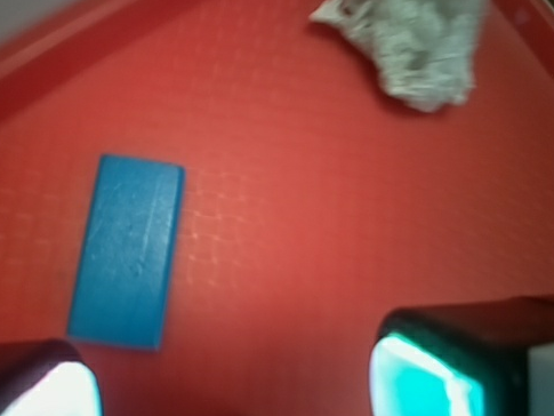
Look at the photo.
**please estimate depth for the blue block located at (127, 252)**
Around 0.122 m.

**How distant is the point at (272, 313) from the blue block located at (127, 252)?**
Around 0.059 m.

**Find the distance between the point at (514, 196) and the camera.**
Around 0.186 m.

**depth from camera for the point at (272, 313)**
Around 0.143 m.

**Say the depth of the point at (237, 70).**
Around 0.159 m.

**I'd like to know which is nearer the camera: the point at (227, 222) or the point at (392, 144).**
The point at (227, 222).

